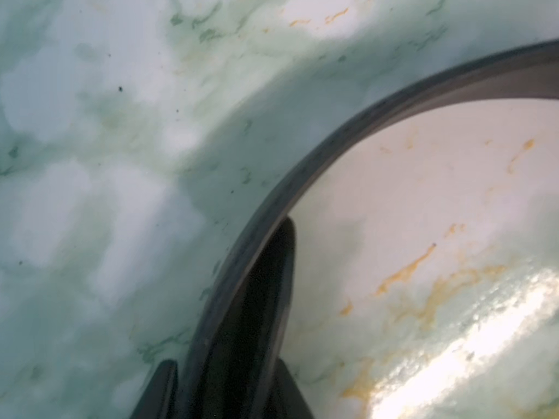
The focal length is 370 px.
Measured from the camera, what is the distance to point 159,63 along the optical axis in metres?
0.10

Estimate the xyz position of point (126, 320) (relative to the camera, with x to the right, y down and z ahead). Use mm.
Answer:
(-42, 28, 97)

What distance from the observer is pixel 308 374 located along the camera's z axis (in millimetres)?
102

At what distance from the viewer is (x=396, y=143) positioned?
0.10 metres

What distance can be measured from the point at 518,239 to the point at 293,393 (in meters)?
0.07

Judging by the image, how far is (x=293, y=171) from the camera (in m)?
0.10

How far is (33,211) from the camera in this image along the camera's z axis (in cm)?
9.4

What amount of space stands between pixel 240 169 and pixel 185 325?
42mm

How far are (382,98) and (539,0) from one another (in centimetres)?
4.5

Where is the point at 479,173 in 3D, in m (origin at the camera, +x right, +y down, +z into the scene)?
(0.049, -0.009, 0.104)

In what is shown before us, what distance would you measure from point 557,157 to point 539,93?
16mm

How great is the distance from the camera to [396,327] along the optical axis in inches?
4.08

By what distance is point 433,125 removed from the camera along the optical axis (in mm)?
103

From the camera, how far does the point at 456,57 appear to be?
0.336ft

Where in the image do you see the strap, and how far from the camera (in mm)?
(522, 72), 99 mm
